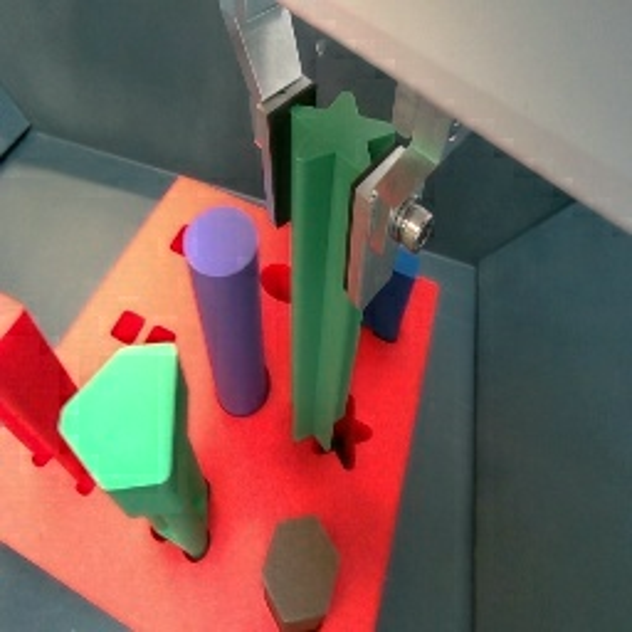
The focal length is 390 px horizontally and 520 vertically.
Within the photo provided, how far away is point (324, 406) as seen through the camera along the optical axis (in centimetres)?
20.1

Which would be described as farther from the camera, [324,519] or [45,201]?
[45,201]

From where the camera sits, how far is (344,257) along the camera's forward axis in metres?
0.140

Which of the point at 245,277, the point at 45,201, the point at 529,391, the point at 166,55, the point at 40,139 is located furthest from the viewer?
the point at 40,139

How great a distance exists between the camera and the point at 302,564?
6.23 inches

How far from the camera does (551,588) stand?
21.4 centimetres

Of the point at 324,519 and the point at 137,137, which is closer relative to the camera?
the point at 324,519

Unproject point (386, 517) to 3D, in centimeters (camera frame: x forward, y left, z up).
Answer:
(21.8, -4.4, -8.6)

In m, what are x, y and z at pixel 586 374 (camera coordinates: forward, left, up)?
(0.252, -0.183, -0.029)

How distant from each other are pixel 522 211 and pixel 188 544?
32.5 centimetres

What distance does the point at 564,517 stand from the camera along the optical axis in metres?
0.225

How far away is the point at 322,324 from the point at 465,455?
180 millimetres

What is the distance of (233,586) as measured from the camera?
0.198 metres

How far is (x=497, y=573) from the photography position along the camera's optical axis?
237mm

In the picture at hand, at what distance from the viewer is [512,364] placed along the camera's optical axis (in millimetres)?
295

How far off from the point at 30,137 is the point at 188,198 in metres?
0.242

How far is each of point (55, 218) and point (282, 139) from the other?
13.26 inches

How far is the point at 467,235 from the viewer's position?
360 mm

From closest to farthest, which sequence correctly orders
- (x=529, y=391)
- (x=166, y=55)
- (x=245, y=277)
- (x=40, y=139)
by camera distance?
(x=245, y=277) → (x=529, y=391) → (x=166, y=55) → (x=40, y=139)

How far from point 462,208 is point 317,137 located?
264 mm

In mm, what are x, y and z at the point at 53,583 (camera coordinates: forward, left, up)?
(236, 158, -125)

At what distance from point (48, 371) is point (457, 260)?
1.107ft
